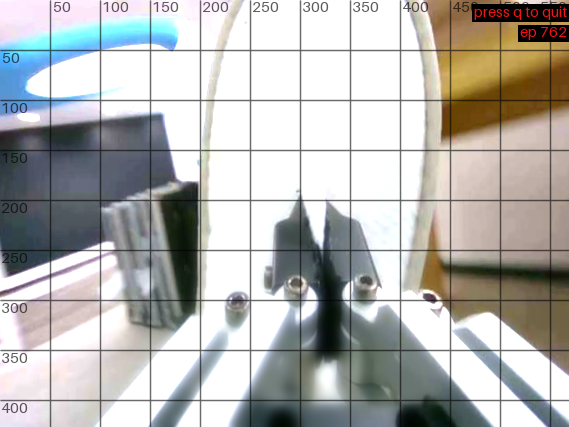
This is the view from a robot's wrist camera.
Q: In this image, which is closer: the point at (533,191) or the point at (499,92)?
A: The point at (499,92)
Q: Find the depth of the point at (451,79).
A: 82.9 cm
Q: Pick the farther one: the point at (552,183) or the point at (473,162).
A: The point at (473,162)
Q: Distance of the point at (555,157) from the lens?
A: 115.0 cm
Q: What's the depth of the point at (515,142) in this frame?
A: 123.5 cm
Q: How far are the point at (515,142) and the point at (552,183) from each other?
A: 18.5 cm
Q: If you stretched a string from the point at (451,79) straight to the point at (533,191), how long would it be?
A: 73.9 cm
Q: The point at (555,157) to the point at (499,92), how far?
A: 46.3 cm
